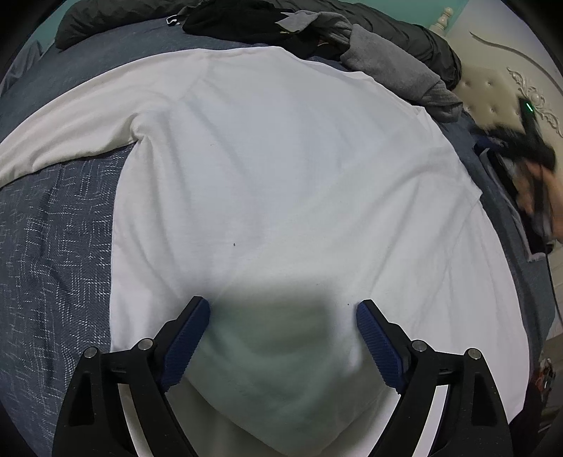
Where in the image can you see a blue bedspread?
[53, 246]

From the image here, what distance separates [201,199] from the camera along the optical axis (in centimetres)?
12.3

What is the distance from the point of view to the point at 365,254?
13.9 centimetres

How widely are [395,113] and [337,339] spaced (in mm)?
326

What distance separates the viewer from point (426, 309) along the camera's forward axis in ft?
0.446

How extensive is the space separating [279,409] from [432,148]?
35.6 cm

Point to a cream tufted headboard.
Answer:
[493, 91]

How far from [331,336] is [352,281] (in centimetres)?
3.7

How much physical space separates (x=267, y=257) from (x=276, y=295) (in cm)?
2.2

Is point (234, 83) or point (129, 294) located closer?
point (129, 294)

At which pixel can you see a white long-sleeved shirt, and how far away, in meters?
(282, 176), 0.147 meters

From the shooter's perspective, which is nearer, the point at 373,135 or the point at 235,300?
the point at 235,300

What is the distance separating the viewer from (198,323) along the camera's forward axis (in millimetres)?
91

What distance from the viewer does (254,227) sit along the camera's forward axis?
126 mm

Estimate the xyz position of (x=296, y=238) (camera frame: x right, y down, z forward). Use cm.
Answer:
(0.8, 0.0, 13.0)

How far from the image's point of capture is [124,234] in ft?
0.333

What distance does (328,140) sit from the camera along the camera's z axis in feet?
0.583

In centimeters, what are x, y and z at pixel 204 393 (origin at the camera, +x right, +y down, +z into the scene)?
(-3.9, 7.8, 8.3)

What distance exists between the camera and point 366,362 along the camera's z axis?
109mm

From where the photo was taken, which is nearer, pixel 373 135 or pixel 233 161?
pixel 233 161
